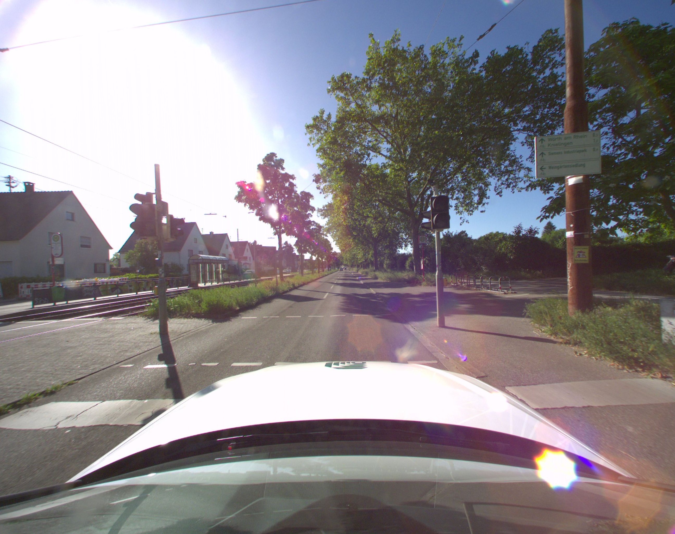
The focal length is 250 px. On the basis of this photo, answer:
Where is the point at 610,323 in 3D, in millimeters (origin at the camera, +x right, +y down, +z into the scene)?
(3766, 800, 3551)

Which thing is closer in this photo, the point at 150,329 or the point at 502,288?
the point at 150,329

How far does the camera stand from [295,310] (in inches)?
357

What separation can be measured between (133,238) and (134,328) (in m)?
55.1

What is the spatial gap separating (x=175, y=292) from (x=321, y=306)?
1446 cm

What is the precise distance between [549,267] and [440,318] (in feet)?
48.6

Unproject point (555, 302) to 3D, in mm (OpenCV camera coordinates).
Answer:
(4701, 804, 5581)

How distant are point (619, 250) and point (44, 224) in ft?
162

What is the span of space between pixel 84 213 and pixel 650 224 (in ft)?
167

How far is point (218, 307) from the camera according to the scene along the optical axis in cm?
826

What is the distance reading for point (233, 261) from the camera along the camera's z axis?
218 feet

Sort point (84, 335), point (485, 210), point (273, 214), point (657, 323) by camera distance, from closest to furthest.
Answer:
point (657, 323), point (84, 335), point (485, 210), point (273, 214)

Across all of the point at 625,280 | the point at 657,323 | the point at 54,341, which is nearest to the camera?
the point at 657,323

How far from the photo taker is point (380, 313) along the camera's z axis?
8294 mm

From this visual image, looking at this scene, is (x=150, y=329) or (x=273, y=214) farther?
(x=273, y=214)

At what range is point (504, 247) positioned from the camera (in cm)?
1749

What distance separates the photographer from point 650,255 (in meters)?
16.6

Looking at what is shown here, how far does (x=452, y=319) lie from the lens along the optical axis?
661 cm

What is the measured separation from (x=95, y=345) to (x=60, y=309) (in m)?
9.54

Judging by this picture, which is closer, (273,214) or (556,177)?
(556,177)

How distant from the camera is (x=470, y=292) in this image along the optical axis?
1122 cm

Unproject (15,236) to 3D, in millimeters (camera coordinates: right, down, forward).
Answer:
(-31046, -2759, 24017)

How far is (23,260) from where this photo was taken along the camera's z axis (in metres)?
23.9
